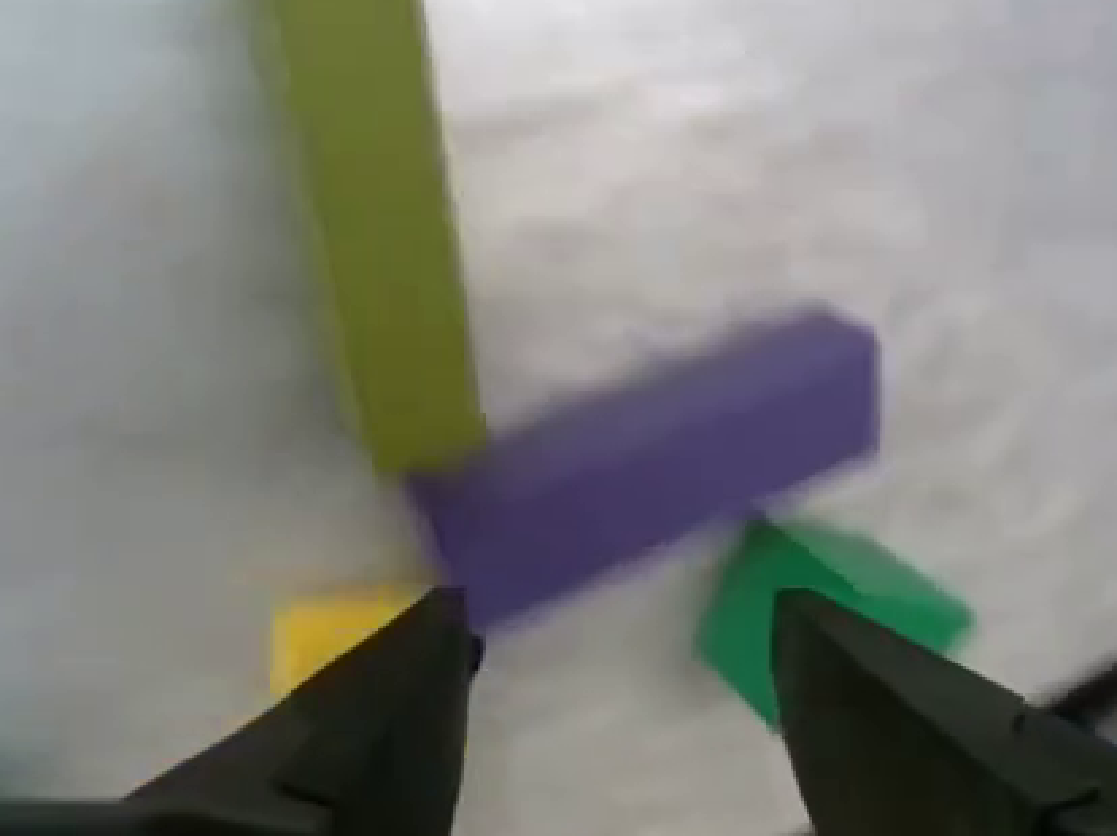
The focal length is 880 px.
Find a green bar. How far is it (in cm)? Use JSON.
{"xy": [341, 47], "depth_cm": 8.6}
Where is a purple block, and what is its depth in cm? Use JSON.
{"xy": [659, 457], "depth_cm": 13.7}
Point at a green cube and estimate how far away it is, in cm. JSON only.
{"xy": [805, 556], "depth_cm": 16.2}
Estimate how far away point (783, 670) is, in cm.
9.7
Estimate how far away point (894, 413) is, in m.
0.182
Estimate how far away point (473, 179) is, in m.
0.123
